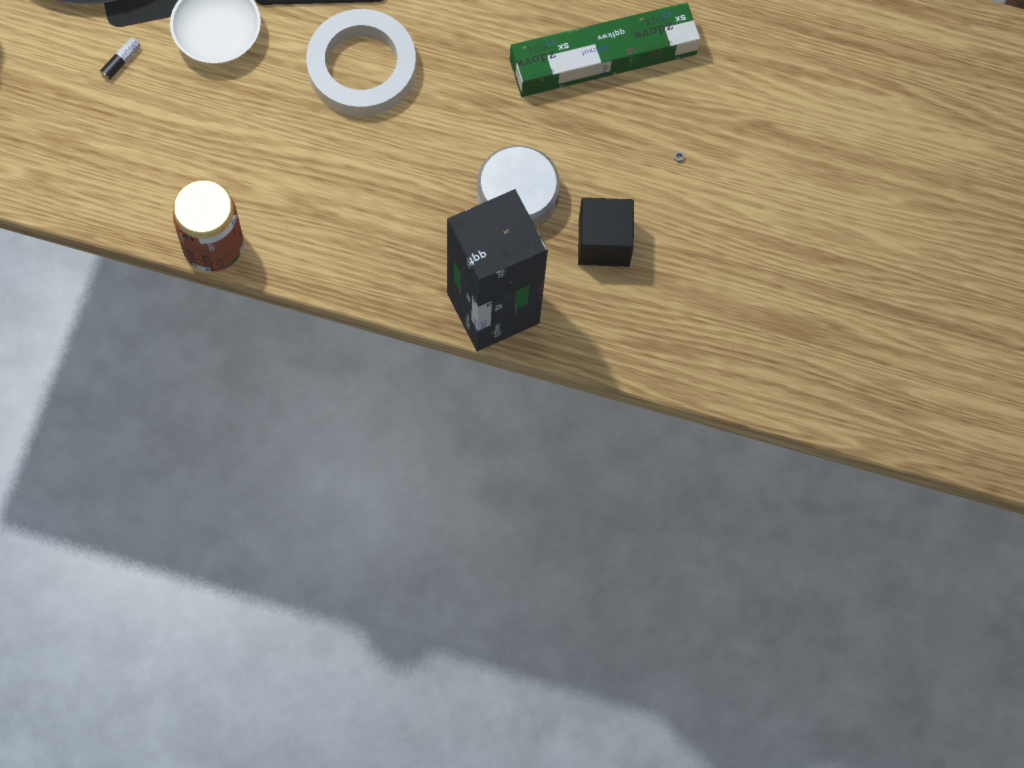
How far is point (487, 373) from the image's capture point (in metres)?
2.762

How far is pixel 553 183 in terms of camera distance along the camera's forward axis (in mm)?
2147

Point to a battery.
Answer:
[120,58]

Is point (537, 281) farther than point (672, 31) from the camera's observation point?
No

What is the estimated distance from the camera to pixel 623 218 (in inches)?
83.34

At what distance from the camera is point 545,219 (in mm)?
2160

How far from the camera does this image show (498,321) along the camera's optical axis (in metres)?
2.069

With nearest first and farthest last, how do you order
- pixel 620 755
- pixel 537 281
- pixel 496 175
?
pixel 537 281
pixel 496 175
pixel 620 755

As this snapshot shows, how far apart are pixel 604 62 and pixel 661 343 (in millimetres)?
306

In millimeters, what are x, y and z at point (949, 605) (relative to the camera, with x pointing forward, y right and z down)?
(2677, 557, 282)

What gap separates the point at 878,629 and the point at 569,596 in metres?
0.393

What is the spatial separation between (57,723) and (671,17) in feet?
3.779

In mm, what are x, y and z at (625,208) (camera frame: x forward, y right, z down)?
(2121, 114, -177)

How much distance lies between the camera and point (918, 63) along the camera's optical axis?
88.30 inches

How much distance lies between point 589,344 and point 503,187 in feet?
0.601

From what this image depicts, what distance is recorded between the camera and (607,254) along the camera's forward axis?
2126 mm

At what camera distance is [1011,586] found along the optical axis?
2688 millimetres

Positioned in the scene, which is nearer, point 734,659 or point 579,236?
point 579,236
